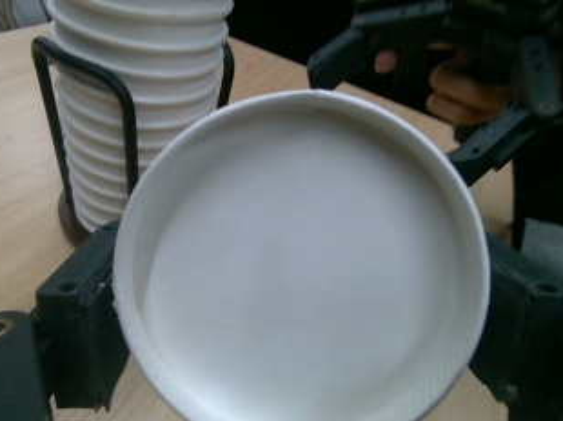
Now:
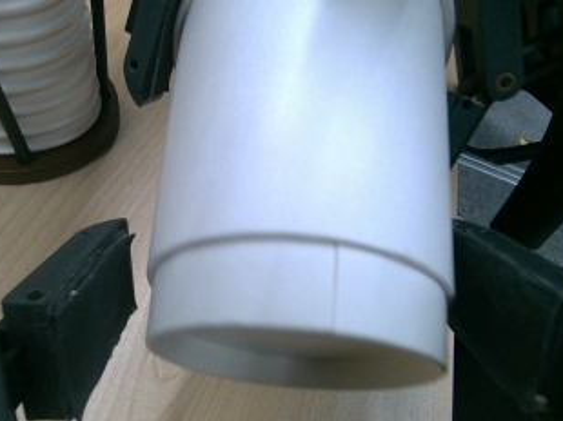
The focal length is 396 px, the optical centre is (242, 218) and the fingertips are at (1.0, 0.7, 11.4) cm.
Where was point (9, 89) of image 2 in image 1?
[143, 164]
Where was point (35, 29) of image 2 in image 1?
[177, 121]
